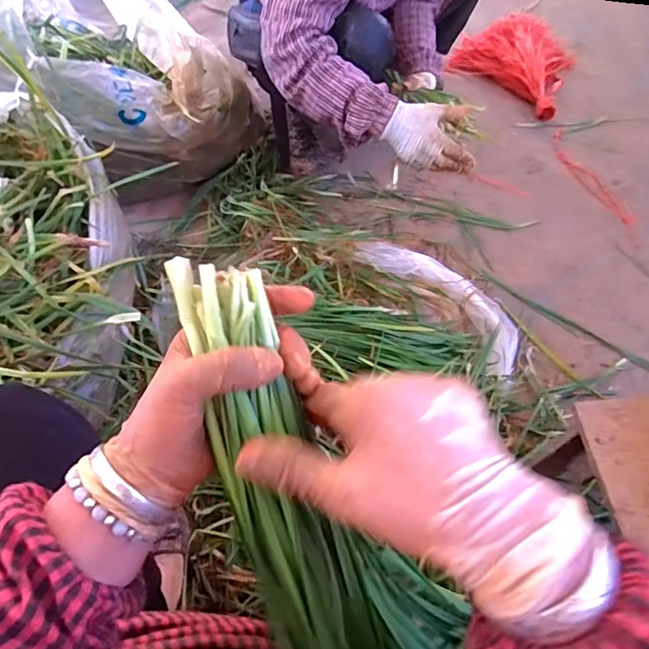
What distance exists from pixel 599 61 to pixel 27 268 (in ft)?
6.293

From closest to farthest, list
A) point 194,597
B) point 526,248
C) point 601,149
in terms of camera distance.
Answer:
1. point 194,597
2. point 526,248
3. point 601,149

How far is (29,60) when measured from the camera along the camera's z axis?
84.9 centimetres

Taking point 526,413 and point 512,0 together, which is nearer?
point 526,413

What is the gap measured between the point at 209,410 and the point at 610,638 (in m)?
0.216

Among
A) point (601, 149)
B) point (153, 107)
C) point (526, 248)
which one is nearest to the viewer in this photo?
point (153, 107)

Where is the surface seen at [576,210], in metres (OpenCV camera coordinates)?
(0.646, -0.293, 1.267)

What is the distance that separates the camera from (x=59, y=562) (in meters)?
0.255

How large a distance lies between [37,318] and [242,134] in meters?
0.763

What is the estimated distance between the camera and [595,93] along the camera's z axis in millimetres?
1750

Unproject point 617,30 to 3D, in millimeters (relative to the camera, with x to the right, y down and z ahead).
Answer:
(985, -988, 1660)

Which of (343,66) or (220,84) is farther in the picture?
(220,84)

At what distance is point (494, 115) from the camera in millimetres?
1434

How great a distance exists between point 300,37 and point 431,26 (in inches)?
17.00

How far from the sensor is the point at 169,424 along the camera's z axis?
0.265 meters

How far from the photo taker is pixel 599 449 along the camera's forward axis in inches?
22.52

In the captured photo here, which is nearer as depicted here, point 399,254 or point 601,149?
point 399,254

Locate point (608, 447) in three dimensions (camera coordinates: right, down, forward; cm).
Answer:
(33.0, 14.3, 57.5)

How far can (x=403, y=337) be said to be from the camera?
89.6 cm

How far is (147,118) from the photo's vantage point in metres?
0.956

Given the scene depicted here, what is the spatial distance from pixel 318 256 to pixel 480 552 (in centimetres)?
87.6

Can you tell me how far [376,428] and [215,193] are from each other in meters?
1.048

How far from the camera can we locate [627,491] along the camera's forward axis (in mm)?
536
